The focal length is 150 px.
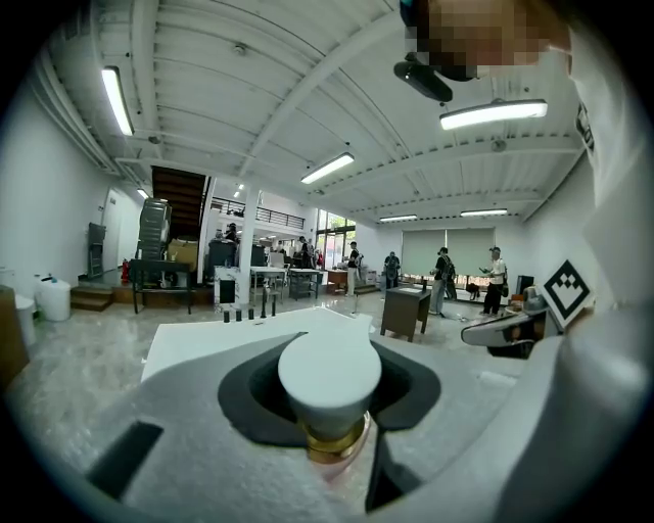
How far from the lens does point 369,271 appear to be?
17.868 ft

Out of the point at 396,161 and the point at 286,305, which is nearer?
the point at 396,161

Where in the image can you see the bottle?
(330, 380)

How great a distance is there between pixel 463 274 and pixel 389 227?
10.279ft

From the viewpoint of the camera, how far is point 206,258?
115.37 inches

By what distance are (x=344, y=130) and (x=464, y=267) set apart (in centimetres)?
557.4

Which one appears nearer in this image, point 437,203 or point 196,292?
point 196,292

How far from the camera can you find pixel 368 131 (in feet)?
5.813

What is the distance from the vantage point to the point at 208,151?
2141 millimetres

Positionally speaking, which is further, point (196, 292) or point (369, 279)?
point (369, 279)

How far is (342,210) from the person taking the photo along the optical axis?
4.920 metres

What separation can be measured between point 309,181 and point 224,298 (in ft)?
8.877

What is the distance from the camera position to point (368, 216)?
5052mm

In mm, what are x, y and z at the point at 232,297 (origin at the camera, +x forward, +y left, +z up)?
(2554, 1775, -771)

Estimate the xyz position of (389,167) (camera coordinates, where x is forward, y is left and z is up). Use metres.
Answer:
(2.440, -1.113, 1.613)

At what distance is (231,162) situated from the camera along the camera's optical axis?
102.52 inches

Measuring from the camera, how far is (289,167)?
286.7 centimetres

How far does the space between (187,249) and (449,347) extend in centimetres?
467.1
